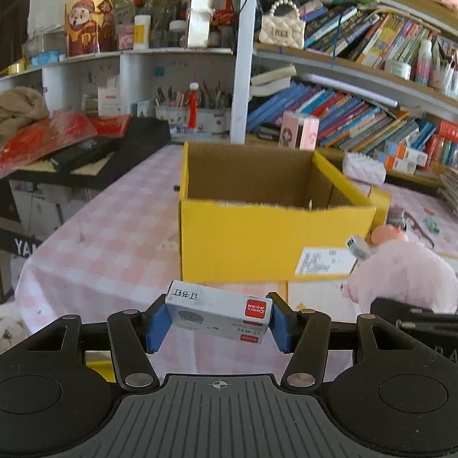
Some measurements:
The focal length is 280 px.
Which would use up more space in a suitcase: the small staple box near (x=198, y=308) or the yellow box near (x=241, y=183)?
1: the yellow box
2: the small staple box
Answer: 1
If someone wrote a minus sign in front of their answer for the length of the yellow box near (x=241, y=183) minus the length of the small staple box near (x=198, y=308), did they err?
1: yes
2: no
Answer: 1
